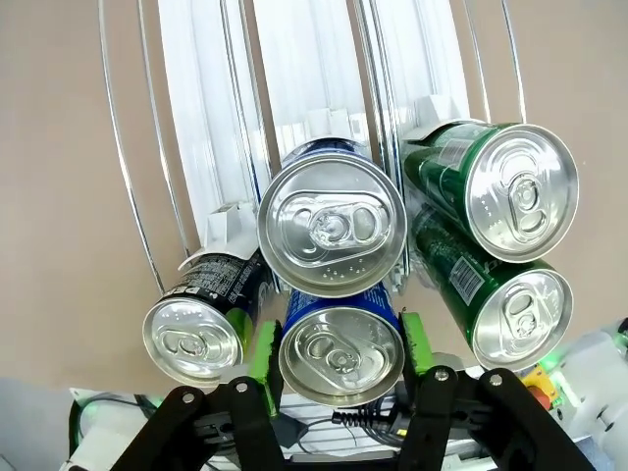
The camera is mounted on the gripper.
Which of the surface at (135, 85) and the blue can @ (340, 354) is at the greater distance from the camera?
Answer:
the surface at (135, 85)
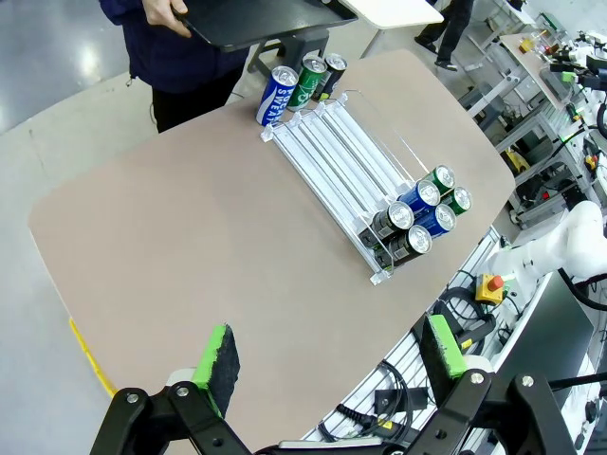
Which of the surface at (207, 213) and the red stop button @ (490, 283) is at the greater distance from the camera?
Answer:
the red stop button @ (490, 283)
